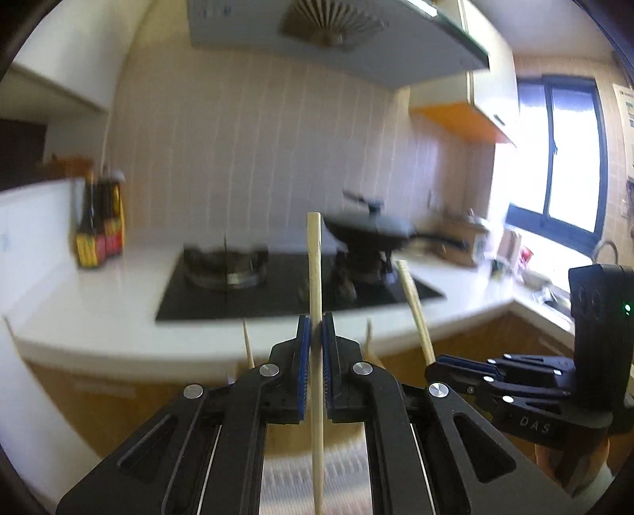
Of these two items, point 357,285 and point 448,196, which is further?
point 448,196

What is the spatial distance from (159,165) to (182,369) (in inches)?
27.22

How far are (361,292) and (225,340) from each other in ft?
1.153

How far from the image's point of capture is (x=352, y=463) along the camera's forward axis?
26.6 centimetres

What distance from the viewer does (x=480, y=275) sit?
2.975 ft

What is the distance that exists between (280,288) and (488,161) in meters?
1.301

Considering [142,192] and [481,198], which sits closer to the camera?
[142,192]

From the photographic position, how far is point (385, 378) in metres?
0.064

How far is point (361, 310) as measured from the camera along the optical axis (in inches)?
19.98

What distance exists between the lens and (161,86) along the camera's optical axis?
0.542m

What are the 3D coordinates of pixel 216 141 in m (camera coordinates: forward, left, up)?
(0.703, 0.341, 0.411)

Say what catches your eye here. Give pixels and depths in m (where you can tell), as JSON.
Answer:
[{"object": "single pale wooden chopstick", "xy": [314, 277]}, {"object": "dark lidded wok", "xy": [368, 229], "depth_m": 0.600}, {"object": "window", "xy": [562, 158]}, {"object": "white counter", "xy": [99, 309]}, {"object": "range hood", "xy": [337, 35]}, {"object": "black gas hob", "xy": [285, 288], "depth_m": 0.555}]

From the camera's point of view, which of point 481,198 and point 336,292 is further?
point 481,198

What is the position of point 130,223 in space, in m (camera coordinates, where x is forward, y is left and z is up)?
(0.668, 0.661, 0.141)

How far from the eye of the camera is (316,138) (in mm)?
826

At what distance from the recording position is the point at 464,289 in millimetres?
713

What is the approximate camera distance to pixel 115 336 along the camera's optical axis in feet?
0.919

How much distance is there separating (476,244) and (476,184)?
1.483 feet
